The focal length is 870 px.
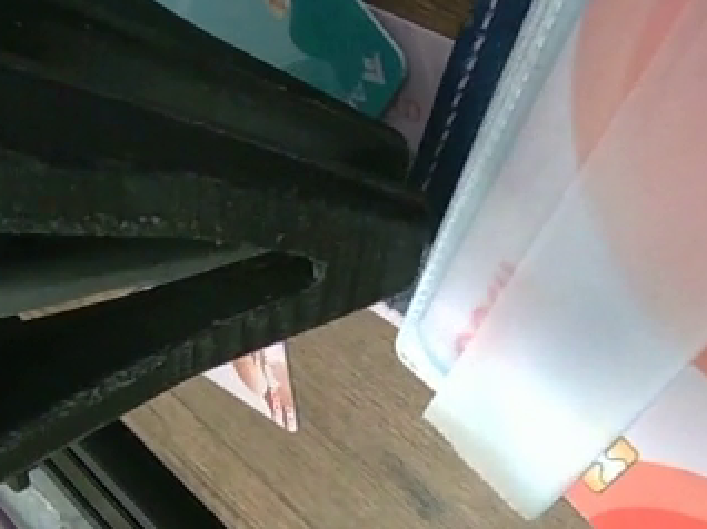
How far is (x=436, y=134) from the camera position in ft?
0.374

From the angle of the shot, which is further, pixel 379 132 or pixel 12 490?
pixel 12 490

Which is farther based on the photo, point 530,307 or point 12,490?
point 12,490

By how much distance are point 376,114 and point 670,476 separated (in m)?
0.068

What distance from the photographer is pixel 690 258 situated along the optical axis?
74 millimetres

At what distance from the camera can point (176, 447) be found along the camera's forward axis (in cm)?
25.9

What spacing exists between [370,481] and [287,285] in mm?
81

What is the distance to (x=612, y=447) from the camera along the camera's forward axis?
92mm

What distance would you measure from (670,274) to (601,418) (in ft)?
0.071

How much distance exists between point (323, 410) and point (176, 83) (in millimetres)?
91

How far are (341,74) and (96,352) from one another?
0.173 feet

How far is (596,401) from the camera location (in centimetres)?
9.1

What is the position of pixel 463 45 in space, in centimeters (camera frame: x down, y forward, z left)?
(-2.6, 10.3, -1.3)

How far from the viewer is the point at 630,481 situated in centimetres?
9.3

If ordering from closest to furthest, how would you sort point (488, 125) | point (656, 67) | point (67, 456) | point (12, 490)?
point (656, 67), point (488, 125), point (67, 456), point (12, 490)

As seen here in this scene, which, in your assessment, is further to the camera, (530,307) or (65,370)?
(65,370)

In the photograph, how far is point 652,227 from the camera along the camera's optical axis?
0.252ft

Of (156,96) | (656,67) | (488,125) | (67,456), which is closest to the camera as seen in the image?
(656,67)

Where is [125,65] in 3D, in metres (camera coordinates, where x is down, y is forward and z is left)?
(-0.024, 0.110, 0.027)

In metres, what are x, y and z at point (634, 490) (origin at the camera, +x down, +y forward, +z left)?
(0.025, 0.093, -0.031)

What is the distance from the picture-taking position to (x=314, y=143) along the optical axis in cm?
12.0

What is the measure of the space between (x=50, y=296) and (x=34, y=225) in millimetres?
46

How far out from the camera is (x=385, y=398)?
0.165 m
